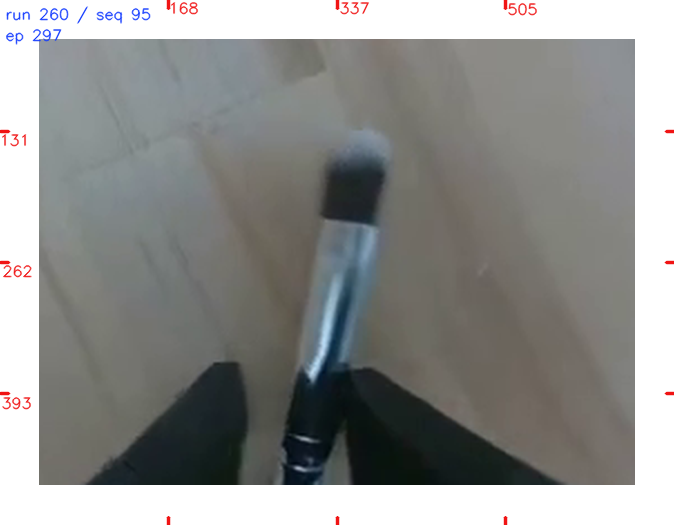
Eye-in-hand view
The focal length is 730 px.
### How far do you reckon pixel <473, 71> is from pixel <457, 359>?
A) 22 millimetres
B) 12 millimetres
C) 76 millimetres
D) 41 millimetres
D)

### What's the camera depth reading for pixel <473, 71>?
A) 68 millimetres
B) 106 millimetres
B)

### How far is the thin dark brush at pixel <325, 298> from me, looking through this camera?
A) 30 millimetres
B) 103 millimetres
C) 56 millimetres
B)

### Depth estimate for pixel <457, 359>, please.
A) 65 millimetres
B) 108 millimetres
B)

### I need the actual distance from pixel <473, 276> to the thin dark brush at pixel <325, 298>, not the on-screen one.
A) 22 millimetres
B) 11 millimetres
A)

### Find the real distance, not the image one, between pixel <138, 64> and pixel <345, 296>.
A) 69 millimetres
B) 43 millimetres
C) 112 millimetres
B)

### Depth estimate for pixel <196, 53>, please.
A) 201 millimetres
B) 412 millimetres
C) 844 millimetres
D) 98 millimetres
D)

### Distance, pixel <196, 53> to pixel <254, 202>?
22 millimetres

